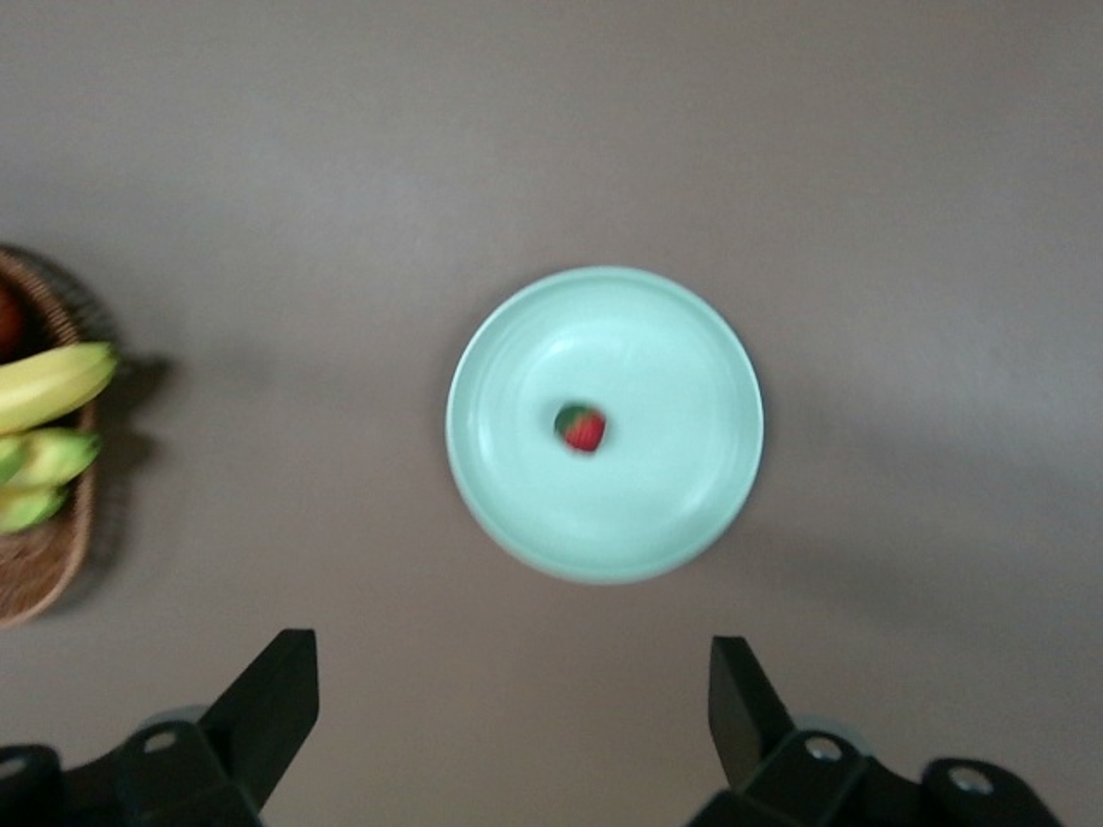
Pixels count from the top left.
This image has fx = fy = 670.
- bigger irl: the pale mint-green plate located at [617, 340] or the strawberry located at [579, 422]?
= pale mint-green plate
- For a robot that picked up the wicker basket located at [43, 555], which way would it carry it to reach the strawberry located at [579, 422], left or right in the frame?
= right
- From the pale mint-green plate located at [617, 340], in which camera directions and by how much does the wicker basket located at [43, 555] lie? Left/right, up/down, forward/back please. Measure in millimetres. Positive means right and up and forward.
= [-414, -150, 55]
